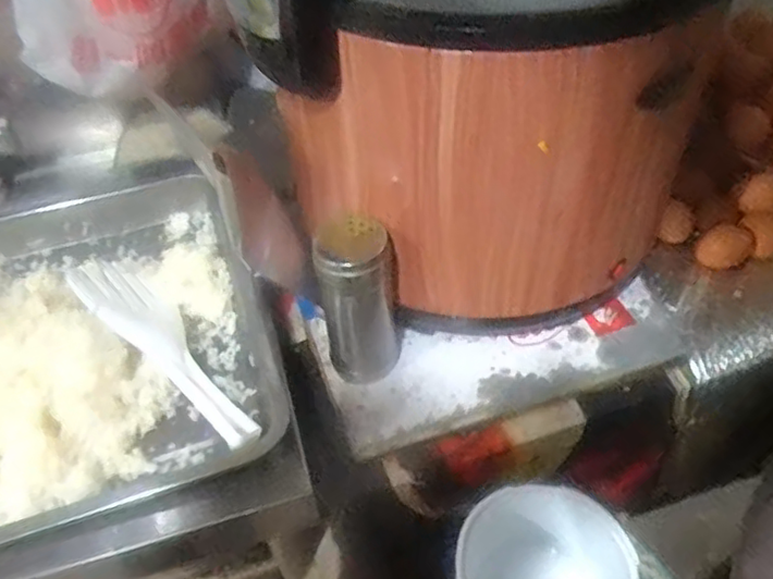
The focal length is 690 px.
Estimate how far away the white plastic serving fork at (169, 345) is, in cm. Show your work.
Edge pixels: (86, 262), (260, 435)
Actual span ~ 22.1 cm
Span in pixels = sqrt((260 - 86)**2 + (435 - 262)**2) = 245 px
Depth = focal length * actual span / span in pixels = 690 * 22.1 / 245 = 62.2 cm
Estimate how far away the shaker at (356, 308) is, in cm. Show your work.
Edge pixels: (345, 214), (375, 380)
Actual span ~ 14.9 cm
Span in pixels = sqrt((375 - 345)**2 + (380 - 214)**2) = 169 px
Depth = focal length * actual span / span in pixels = 690 * 14.9 / 169 = 60.8 cm
